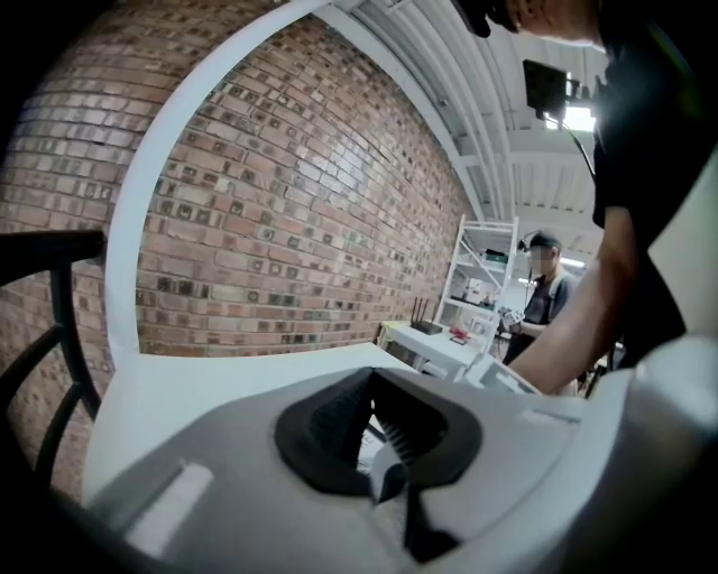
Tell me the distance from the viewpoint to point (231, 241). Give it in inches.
The camera is 19.6 inches from point (231, 241).
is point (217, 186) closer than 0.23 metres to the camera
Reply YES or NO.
NO
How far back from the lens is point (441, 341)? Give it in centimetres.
103.8 centimetres.
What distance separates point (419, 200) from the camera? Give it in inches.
The camera is 44.5 inches from point (419, 200).
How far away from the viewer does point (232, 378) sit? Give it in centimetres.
It's 28.6 centimetres away.
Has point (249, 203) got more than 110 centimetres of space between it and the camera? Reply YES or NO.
NO
